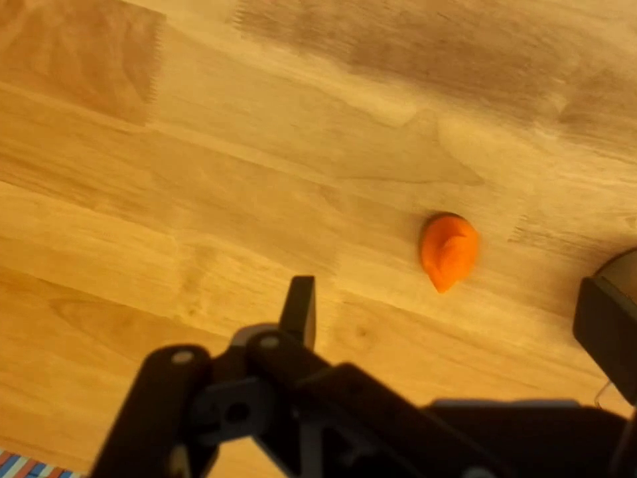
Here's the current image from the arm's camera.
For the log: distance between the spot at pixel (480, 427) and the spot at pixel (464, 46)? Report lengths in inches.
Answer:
10.5
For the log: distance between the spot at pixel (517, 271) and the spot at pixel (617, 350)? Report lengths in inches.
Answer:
8.7
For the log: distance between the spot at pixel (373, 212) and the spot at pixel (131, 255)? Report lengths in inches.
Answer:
7.9
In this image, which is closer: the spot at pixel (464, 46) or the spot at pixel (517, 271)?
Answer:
spot at pixel (464, 46)
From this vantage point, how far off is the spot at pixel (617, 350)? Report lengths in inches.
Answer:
5.1
